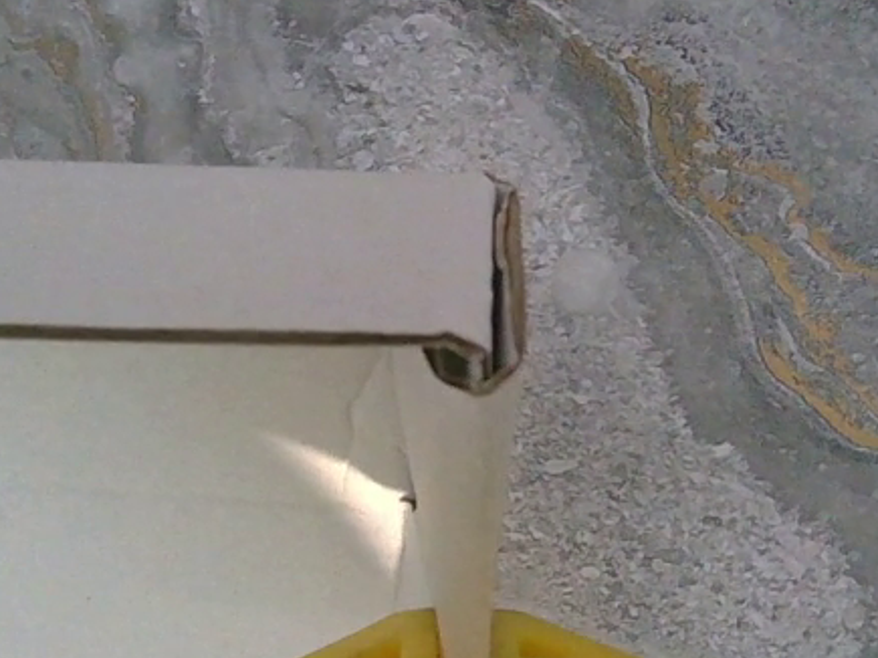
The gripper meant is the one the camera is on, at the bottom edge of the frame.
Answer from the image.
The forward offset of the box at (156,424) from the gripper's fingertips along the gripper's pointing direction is 46 mm.
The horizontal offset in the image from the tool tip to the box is 51 mm left.
